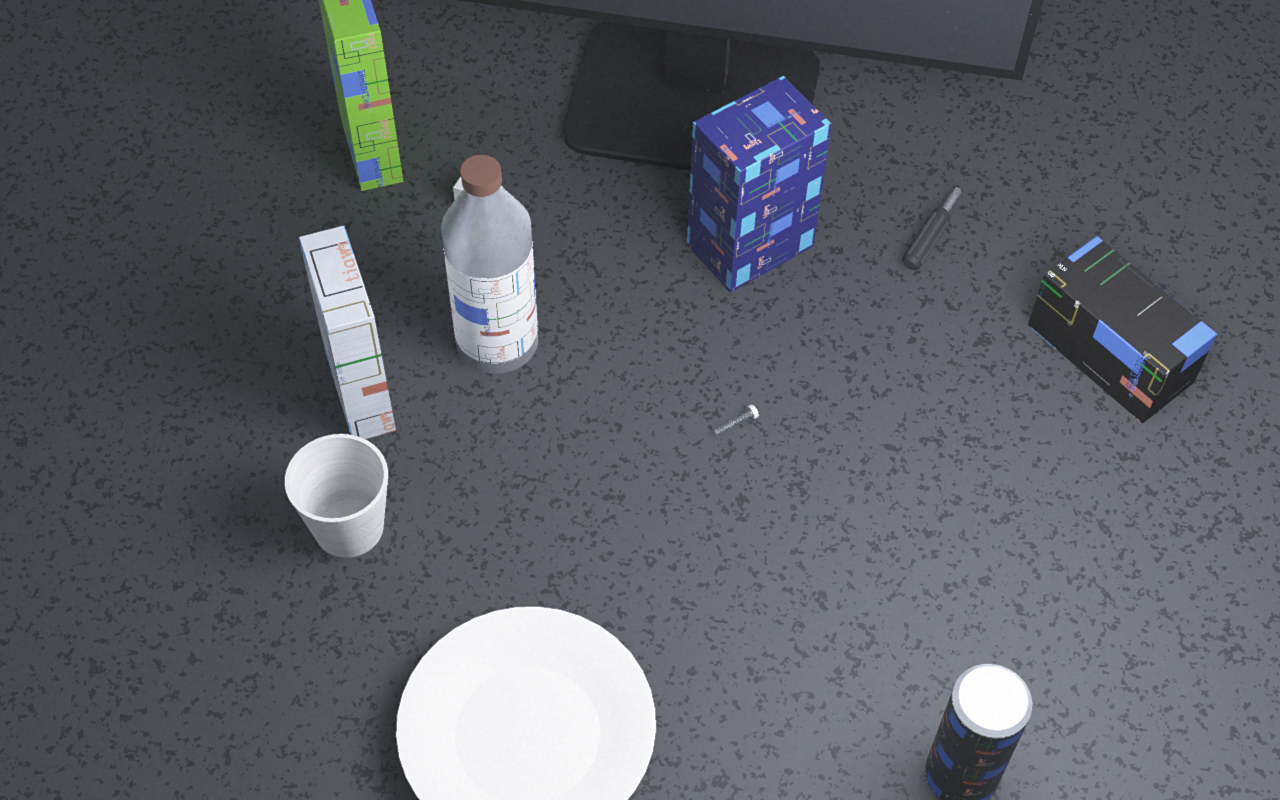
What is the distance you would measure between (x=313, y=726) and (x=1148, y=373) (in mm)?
703

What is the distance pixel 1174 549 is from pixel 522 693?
0.52m

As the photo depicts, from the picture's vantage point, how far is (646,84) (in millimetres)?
1662

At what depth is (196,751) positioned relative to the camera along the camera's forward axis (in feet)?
4.28

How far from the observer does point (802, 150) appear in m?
1.44

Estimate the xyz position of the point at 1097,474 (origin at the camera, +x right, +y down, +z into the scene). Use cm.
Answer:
(36.8, 6.0, 144.4)

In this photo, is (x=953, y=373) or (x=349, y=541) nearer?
(x=349, y=541)

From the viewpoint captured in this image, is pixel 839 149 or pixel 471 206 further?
pixel 839 149

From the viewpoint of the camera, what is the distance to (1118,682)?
134.3cm

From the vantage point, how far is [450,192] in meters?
1.60

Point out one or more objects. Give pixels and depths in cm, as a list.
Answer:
- box [1120, 329]: 143.6 cm
- monitor [706, 71]: 163.7 cm

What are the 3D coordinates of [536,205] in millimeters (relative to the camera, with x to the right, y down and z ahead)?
(-92, -173, 1594)

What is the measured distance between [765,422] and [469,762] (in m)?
0.37

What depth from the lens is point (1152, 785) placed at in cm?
129.9

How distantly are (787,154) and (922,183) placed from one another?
0.23 m

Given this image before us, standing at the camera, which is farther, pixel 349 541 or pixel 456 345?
pixel 456 345

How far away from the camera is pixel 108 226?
1.57 m

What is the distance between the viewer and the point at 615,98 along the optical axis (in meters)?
1.65
